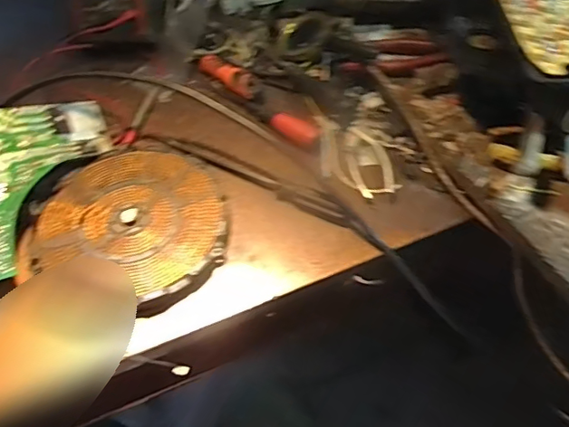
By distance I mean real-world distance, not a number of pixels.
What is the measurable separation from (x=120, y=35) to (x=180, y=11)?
0.094 m

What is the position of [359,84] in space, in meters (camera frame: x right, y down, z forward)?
(0.090, -0.155, 0.650)

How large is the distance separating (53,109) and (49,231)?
0.140 meters

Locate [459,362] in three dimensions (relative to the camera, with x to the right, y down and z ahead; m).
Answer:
(0.354, 0.301, 1.093)

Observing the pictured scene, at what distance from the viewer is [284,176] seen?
556 millimetres

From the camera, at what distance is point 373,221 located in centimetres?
52.4

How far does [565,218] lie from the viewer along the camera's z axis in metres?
0.483

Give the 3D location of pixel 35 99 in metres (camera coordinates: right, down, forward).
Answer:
(-0.261, -0.120, 0.568)

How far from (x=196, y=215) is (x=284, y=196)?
0.089m

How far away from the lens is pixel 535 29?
485 mm

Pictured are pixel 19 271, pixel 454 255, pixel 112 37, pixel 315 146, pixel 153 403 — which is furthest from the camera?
pixel 153 403

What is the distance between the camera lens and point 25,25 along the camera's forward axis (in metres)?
0.892

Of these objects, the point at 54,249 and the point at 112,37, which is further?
the point at 112,37

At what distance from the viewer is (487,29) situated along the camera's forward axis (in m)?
0.524

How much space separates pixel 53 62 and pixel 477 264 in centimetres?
70.5

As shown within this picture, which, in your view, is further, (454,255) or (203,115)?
(454,255)

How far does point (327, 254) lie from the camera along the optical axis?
509 mm

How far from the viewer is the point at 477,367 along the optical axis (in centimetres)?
108.7

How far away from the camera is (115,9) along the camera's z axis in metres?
0.679

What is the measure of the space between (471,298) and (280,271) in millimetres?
541

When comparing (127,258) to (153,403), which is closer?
(127,258)

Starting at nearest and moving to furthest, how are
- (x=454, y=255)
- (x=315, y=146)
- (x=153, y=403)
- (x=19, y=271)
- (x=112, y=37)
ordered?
(x=19, y=271) → (x=315, y=146) → (x=112, y=37) → (x=454, y=255) → (x=153, y=403)

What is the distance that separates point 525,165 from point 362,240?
158 mm
